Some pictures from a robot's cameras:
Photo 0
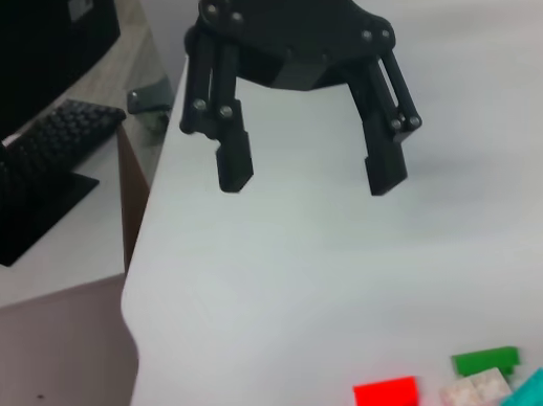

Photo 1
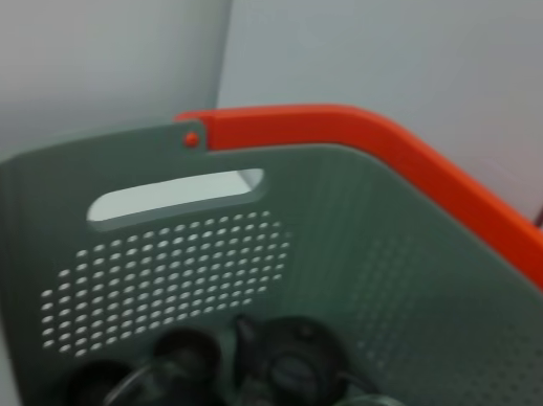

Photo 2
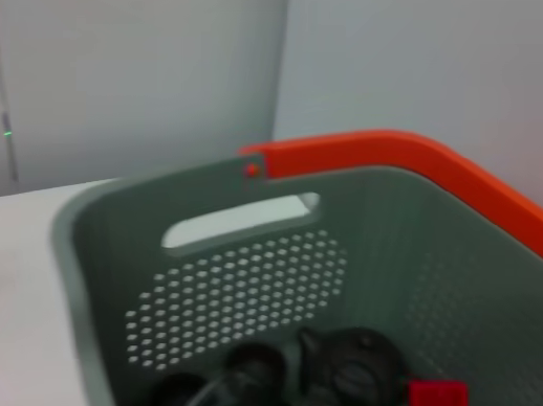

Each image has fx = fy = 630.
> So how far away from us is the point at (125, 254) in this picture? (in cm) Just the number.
37.2
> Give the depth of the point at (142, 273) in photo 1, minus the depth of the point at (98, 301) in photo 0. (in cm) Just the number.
-37.1
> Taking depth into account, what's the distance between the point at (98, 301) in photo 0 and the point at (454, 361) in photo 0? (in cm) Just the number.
53.1
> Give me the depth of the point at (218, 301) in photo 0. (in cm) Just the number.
40.3
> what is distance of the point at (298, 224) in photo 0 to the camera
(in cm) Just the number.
43.8
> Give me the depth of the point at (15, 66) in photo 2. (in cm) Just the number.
61.0
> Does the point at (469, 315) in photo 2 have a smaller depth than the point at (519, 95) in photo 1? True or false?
false
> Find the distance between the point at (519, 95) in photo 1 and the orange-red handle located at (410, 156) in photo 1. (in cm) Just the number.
7.1
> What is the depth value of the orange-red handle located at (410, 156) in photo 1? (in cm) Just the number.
39.2
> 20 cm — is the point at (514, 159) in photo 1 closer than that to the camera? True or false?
false
